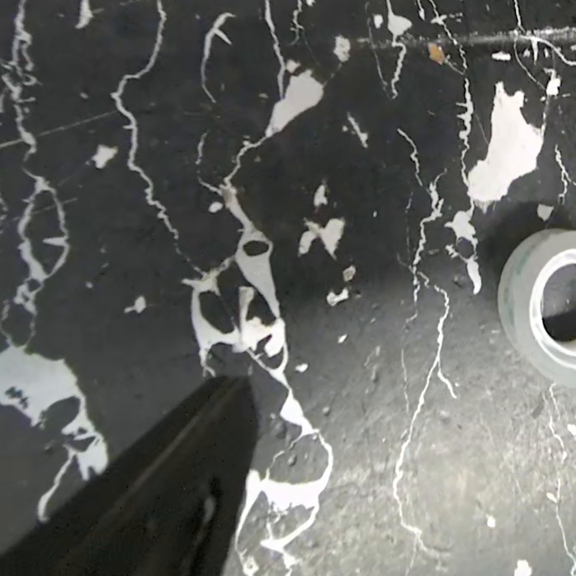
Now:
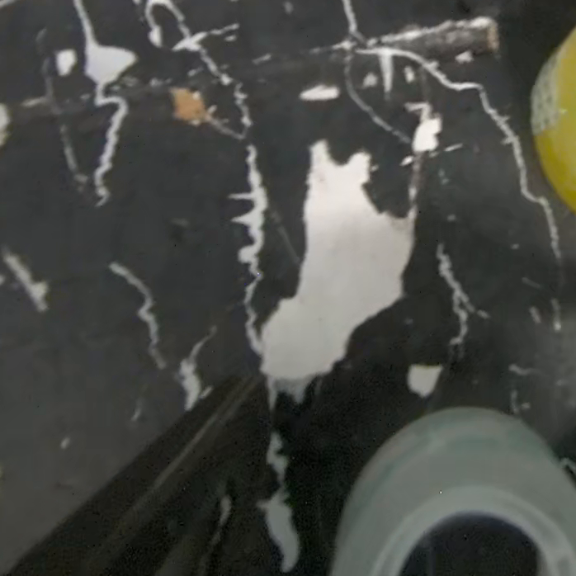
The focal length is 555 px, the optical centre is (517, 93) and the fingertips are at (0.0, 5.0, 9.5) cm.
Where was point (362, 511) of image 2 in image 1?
[516, 267]
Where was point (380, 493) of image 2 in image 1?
[529, 257]
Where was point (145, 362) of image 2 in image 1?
[413, 181]
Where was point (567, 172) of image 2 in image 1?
out of view
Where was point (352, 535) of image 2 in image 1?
[512, 280]
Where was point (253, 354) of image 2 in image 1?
[464, 185]
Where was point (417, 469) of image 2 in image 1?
[546, 245]
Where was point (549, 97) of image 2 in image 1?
out of view
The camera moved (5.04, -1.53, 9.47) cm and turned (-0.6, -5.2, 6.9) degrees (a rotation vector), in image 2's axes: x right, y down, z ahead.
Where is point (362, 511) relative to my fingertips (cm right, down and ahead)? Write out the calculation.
In image 1: (516, 267)
Lens distortion: small
With the camera's turn undone = (516, 267) rotated by (0.6, 5.2, -6.9) degrees = (587, 257)
Parallax in y = 257 - 511 = -254 px
Pixels from centre = 257 - 93 = 164 px
Depth = (focal length × move down - pixels from centre × move ahead) / parallax = (555 × (-1.53) - 164 × 9.47) / (-254) = (-849.15 - 1553.08) / (-254) = -2402.23 / (-254) = 9.5 cm
Right of the camera ≈ -2.6 cm
Down from the camera ≈ 6.7 cm
Offset = (right, down, depth) - fingertips = (-2.6, 6.7, 9.5) - (0.0, 5.0, 9.5) = (-2.6, 1.7, 0.0) cm
If I closed now, would that point be between the fingertips? maybe
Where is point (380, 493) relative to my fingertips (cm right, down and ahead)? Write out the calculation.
In image 1: (529, 257)
Lens distortion: small
With the camera's turn undone = (529, 257) rotated by (0.6, 5.2, -6.9) degrees = (599, 246)
Parallax in y = 246 - 493 = -247 px
Pixels from centre = 246 - 93 = 153 px
Depth = (focal length × move down - pixels from centre × move ahead) / parallax = (555 × (-1.53) - 153 × 9.47) / (-247) = (-849.15 - 1448.91) / (-247) = -2298.06 / (-247) = 9.3 cm
Right of the camera ≈ -2.3 cm
Down from the camera ≈ 6.3 cm
Offset = (right, down, depth) - fingertips = (-2.3, 6.3, 9.3) - (0.0, 5.0, 9.5) = (-2.3, 1.3, -0.2) cm
If I closed now, would that point be between the fingertips? maybe
